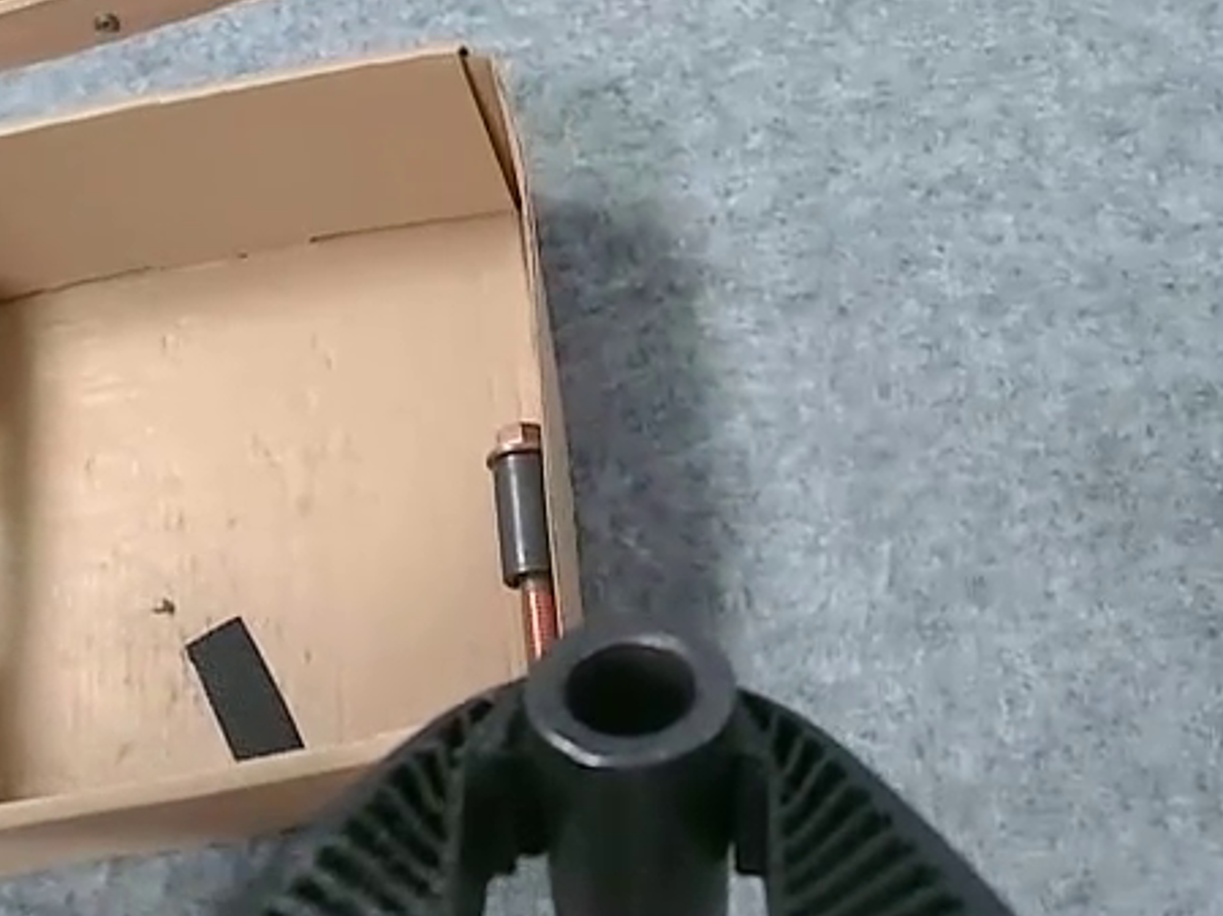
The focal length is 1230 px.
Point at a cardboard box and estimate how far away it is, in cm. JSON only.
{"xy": [197, 349], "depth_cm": 36.7}
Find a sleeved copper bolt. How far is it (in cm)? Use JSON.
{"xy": [517, 458], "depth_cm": 32.5}
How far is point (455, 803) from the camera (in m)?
0.113
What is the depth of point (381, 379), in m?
0.357
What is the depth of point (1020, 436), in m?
0.336
